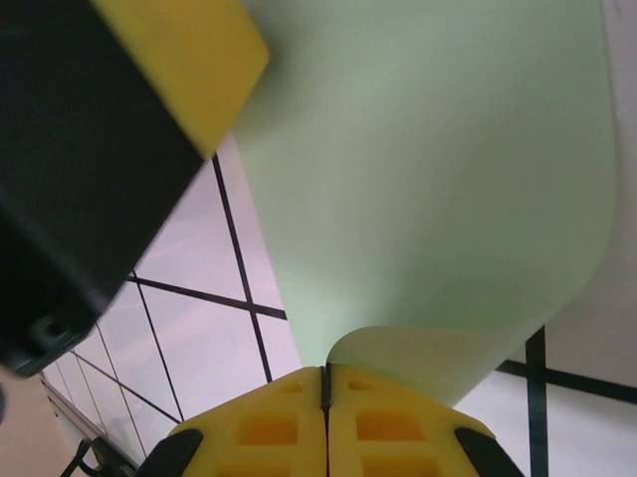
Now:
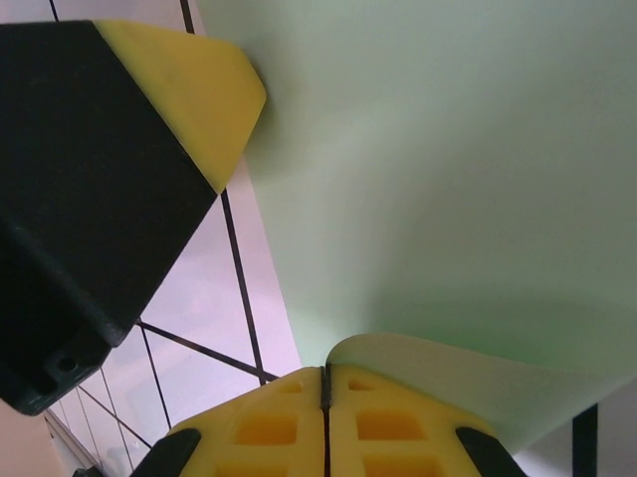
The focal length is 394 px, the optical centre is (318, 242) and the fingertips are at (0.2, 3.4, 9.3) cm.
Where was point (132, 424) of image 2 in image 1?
[134, 387]
